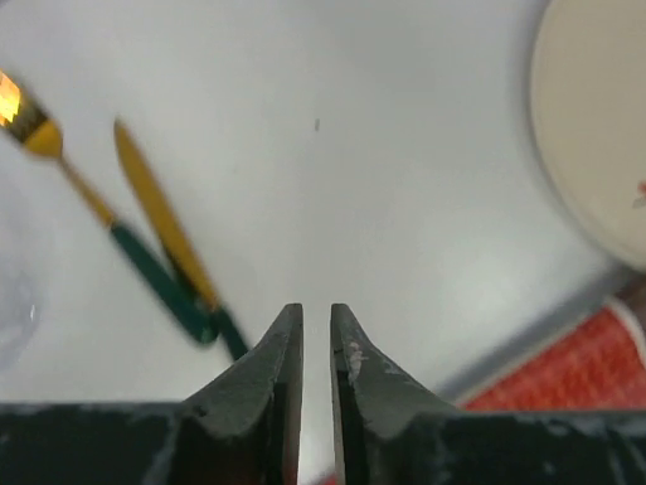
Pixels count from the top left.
I need to know if the surface at (178, 8) is closer than 63cm to the camera. (Y/N)
=> Y.
Tell me how far into the scene the surface at (112, 150) sits, measured from the camera. Round it.
=> Around 26cm.
What is the range offset of the surface at (344, 228) behind the surface at (273, 408)? Round it.
=> Around 19cm.
